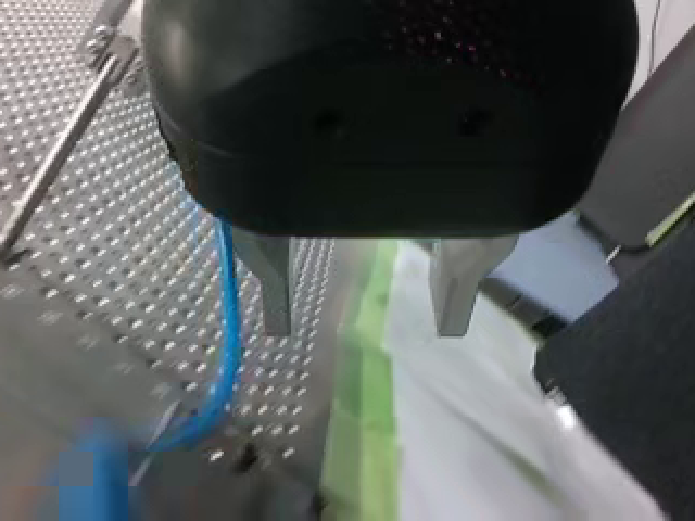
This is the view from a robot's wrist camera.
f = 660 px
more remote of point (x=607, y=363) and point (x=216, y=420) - Point (x=607, y=363)
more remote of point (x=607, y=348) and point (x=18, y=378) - Point (x=607, y=348)
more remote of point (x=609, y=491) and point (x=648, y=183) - Point (x=648, y=183)
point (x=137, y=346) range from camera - 0.319 meters
